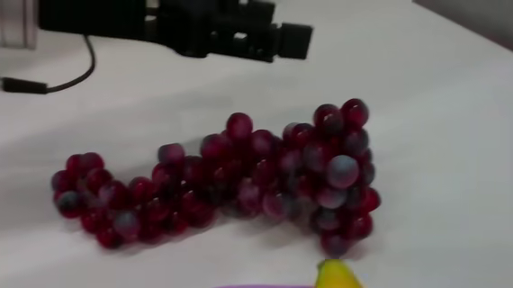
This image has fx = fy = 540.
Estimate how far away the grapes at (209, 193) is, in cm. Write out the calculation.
Physical size ≈ 21.4 cm
Endpoints: (59, 212), (374, 173)
Apparent size = √((374 - 59)² + (212 - 173)²) = 317 px
Depth = focal length · physical size / apparent size = 540 · 21.4 / 317 = 36.5 cm
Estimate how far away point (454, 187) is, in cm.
41.4
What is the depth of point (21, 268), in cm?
35.5
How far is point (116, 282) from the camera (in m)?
0.346
